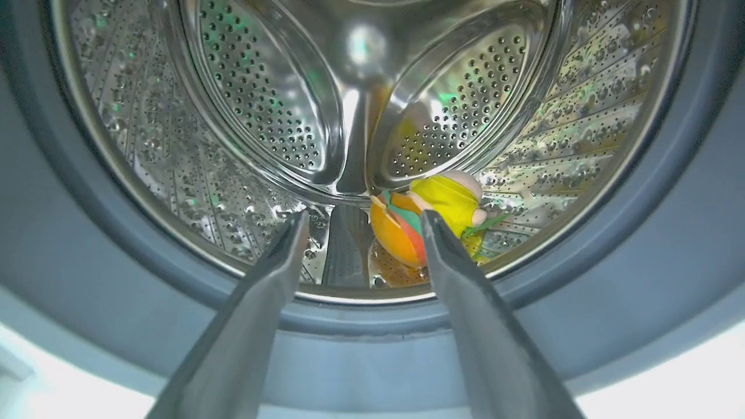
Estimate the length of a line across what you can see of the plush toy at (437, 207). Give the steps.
Real size ~ 16.0 cm
Edge pixels: (379, 242), (478, 183)
Size in the image = sqrt((478 - 379)**2 + (242 - 183)**2) = 115 px
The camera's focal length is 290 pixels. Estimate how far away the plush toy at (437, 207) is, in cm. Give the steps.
Depth = focal length * real size / size in the image = 290 * 16.0 / 115 = 40.3 cm
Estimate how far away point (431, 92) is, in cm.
44.4
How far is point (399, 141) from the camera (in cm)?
48.5
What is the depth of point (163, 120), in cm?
31.9
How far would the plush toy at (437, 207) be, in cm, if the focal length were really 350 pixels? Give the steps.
Depth = focal length * real size / size in the image = 350 * 16.0 / 115 = 48.7 cm
